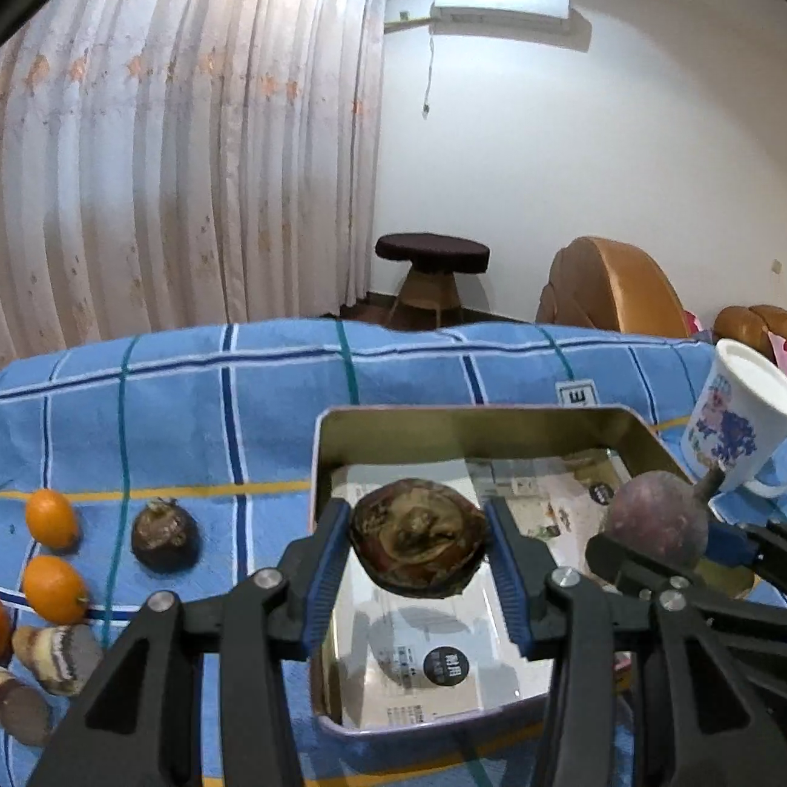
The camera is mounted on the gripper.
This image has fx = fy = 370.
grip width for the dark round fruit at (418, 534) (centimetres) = 4.0
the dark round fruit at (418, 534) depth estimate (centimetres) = 9.9
